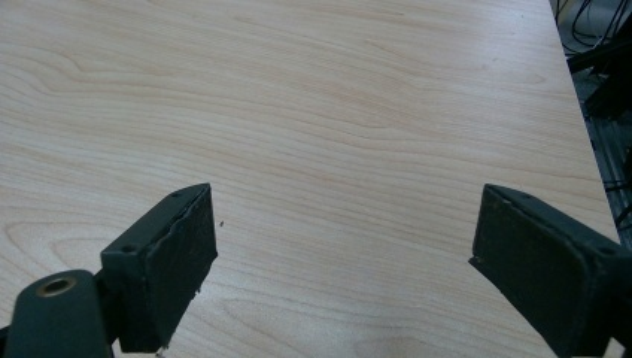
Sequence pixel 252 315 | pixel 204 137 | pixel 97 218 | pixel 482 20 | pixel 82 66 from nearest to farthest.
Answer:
1. pixel 252 315
2. pixel 97 218
3. pixel 204 137
4. pixel 82 66
5. pixel 482 20

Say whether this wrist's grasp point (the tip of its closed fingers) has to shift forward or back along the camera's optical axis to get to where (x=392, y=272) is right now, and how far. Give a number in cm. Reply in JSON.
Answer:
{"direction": "forward", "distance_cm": 3.4}

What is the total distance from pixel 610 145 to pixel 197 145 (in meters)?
1.181

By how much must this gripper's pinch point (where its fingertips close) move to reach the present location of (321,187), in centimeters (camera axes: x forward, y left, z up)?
(6.2, 0.6, 0.4)

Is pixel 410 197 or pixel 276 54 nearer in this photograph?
pixel 410 197

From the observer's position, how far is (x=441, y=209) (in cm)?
16.7

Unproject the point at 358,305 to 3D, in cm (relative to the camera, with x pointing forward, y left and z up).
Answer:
(13.8, -1.9, -5.3)

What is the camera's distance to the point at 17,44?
0.806ft

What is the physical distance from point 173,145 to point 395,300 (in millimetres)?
147

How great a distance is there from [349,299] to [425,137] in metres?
0.110

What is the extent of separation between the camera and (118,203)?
0.165m

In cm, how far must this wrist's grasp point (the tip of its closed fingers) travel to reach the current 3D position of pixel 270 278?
5.5

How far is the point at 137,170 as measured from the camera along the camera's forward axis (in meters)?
0.178

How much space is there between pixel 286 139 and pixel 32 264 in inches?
5.37

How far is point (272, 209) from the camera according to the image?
0.165 metres

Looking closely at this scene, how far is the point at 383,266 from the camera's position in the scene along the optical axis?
0.149 meters

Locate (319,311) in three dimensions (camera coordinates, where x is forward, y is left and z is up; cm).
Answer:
(13.6, -0.2, -5.5)

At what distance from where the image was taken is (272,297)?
139 millimetres

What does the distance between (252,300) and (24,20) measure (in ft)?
1.013

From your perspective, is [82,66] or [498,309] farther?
[82,66]

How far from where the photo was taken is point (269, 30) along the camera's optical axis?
0.266 meters

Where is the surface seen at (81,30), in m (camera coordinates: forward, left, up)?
(0.260, 0.189, 0.121)

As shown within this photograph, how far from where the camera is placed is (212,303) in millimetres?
137

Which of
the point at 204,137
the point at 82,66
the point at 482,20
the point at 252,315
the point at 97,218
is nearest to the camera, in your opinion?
the point at 252,315

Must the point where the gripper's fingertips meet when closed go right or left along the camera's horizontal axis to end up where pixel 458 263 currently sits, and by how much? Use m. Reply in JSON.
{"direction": "right", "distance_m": 0.058}

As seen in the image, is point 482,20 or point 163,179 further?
point 482,20

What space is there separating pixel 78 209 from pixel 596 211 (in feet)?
0.881
